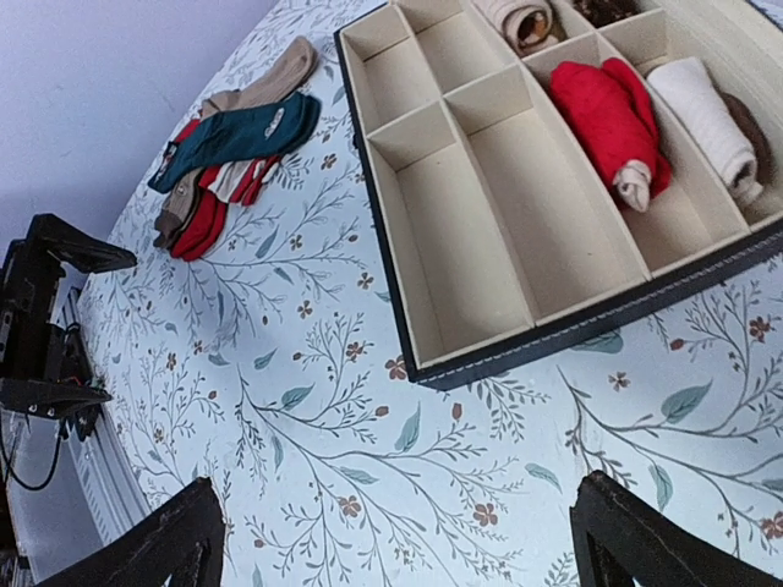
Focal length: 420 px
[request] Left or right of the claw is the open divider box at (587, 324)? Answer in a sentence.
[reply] The open divider box at (587, 324) is positioned to the gripper's right.
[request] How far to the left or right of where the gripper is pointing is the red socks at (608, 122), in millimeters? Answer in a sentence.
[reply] The side-to-side move that centers the gripper on the red socks at (608, 122) is 112mm to the right.
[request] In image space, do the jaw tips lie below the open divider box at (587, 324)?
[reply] Yes.
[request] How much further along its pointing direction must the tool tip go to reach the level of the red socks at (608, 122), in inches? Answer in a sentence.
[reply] The gripper's remaining advance to be level with the red socks at (608, 122) is 5.7in.
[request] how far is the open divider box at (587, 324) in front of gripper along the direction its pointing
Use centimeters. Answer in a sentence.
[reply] The approach depth from the fingertips to the open divider box at (587, 324) is about 9.3cm.
